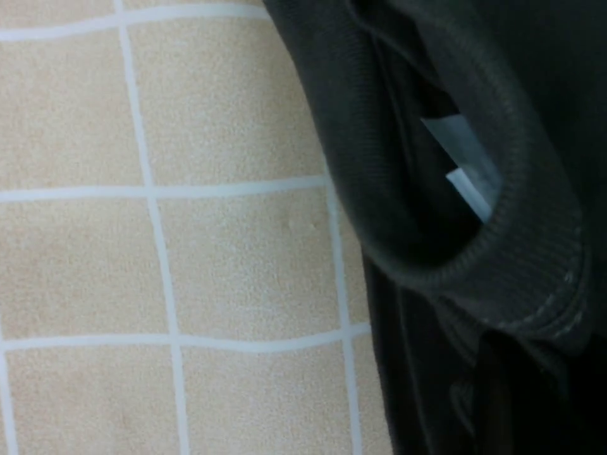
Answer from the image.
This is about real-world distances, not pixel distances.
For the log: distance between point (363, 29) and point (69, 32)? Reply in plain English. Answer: I'd say 7.1 centimetres.
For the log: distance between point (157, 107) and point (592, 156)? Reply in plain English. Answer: I'd say 11.3 centimetres.
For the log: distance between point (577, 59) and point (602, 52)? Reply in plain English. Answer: I'd say 0.6 centimetres.
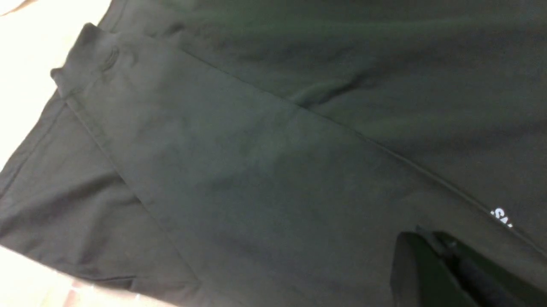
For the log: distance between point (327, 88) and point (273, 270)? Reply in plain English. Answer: I'd say 17.3 centimetres.
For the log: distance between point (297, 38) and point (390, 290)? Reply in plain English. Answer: I'd say 25.4 centimetres.
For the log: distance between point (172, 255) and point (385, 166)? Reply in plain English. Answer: I'd say 20.0 centimetres.
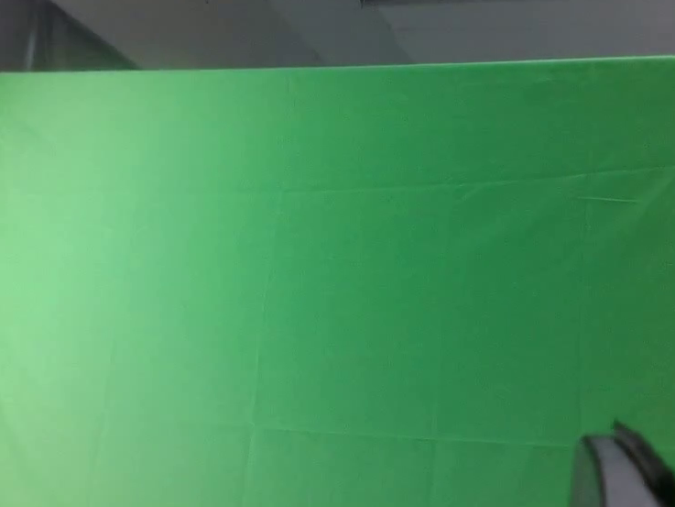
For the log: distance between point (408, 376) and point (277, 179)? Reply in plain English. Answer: I'd say 25.1 centimetres.
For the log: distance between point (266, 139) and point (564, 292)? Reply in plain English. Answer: I'd say 35.2 centimetres.
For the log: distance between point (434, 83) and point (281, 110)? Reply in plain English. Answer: I'd say 16.6 centimetres.
